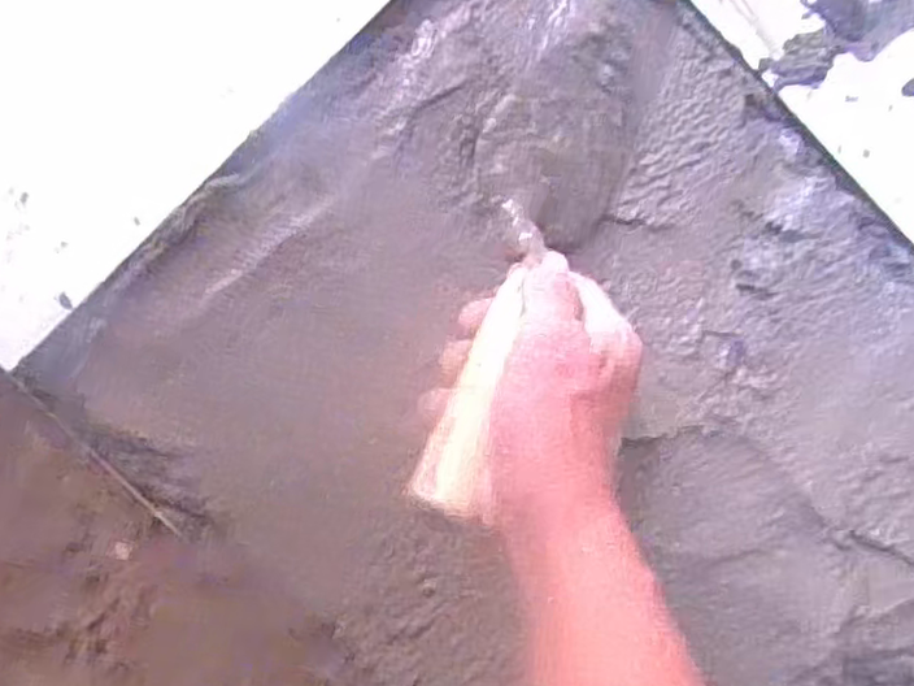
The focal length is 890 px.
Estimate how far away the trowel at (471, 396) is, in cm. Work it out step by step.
Edges: (537, 226), (443, 512)
Actual span ≈ 14.6 cm
Span in pixels = √((537 − 443)² + (512 − 226)²) = 301 px
Distance = focal length × actual span ÷ span in pixels = 890 × 14.6 ÷ 301 = 43.2 cm
